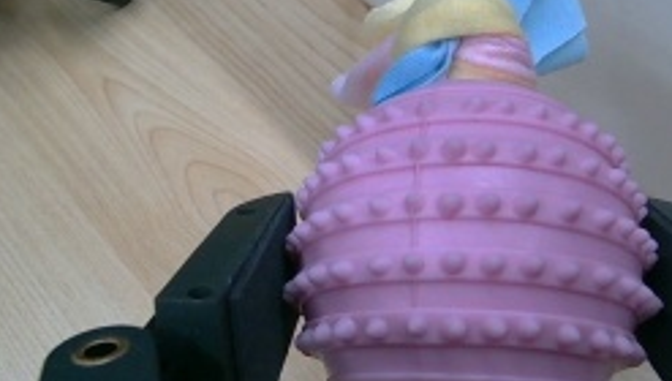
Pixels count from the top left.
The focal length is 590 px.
does point [254, 47] sit closer to the lens than point [485, 148] does
Return a boolean.
=> False
How far off is point [575, 42] from whoever took this picture? (Unit: cm) Leave out the unit.
=> 11.7
Where along the depth axis is point [202, 349], counting from the camera? (Unit: cm) Leave out the unit.
=> 6.9
Can you tell how far point [499, 357] is from the camera? (Unit: cm) Leave out the unit.
=> 6.4
Is point [28, 110] more in the foreground than point [251, 289]? Return a boolean.
=> False
Distance from point [202, 349] to point [28, 110]? (Unit: cm) Leave out the unit.
=> 28.0
Can you estimate how far point [485, 148] is from point [251, 289]? (Unit: cm) Leave out the unit.
=> 3.4
